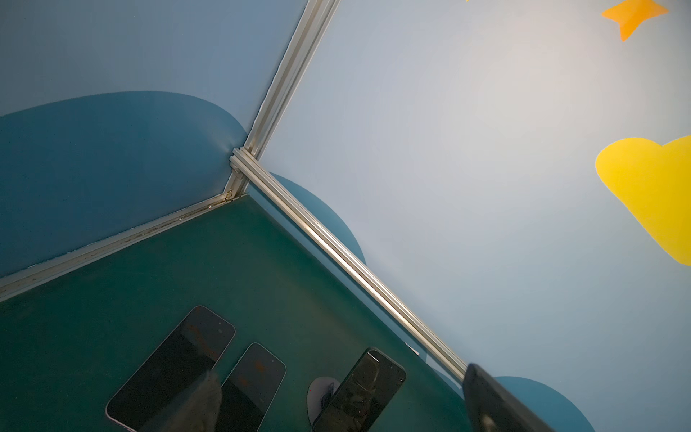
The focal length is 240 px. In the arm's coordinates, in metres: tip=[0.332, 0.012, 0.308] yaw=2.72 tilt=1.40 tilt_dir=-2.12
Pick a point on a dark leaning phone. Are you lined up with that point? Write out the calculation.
Dark leaning phone: at (361, 392)
Going straight down, the gripper lands: below the image
Gap right in the image ≈ 0.190 m
Gap up in the image ≈ 0.097 m
Image right, in the arm's axes = (cos(yaw), sin(yaw)) = (cos(2.72), sin(2.72)) = (-0.912, 0.409)
Image up, in the arm's axes = (-sin(yaw), cos(yaw)) = (-0.409, -0.912)
Move = gap right × image right + gap up × image up = 0.190 × (-0.912, 0.409) + 0.097 × (-0.409, -0.912) = (-0.213, -0.011) m
Target = tip + move = (0.332, 0.012) + (-0.213, -0.011) = (0.119, 0.001) m
Length of the move = √((-0.213)² + (-0.011)²) = 0.213 m
Lined up (within 0.02 m)? 0.213 ≥ 0.02, so no
